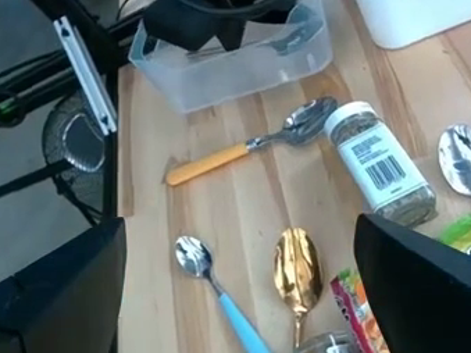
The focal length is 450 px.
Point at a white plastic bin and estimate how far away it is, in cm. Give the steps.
Pixel: (204, 77)
Edge pixels: (144, 73), (327, 31)
Span in pixels = √((327 - 144)² + (73 - 31)²) = 188 px
True span ≈ 18.7 cm
Distance = focal length · true span / span in pixels = 450 · 18.7 / 188 = 44.8 cm
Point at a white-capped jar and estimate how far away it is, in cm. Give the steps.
Pixel: (393, 185)
Edge pixels: (338, 108), (419, 224)
Span in pixels = √((419 - 338)² + (224 - 108)²) = 141 px
True span ≈ 11.2 cm
Distance = focal length · true span / span in pixels = 450 · 11.2 / 141 = 35.7 cm
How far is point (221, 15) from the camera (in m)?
0.37
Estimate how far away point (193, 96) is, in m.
0.49
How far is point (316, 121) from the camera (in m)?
0.42
